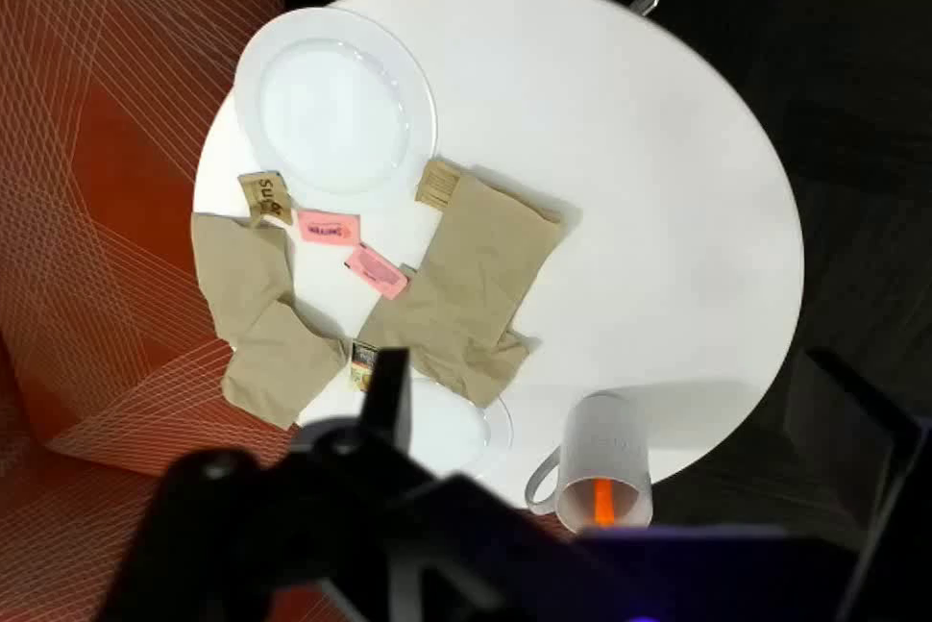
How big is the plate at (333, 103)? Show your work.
Actual size ≈ 18.4 cm
Edge pixels: (301, 9), (368, 209)
Size in the image = √((368 - 301)² + (209 - 9)²) = 211 px
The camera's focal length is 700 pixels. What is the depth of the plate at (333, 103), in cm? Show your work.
Distance from the camera = focal length · actual size / size in the image = 700 · 18.4 / 211 = 61.0 cm
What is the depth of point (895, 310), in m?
1.426
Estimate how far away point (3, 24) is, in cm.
90.9
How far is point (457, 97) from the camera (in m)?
0.604
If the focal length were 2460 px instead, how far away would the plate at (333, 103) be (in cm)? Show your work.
Distance from the camera = focal length · actual size / size in the image = 2460 · 18.4 / 211 = 214.5 cm
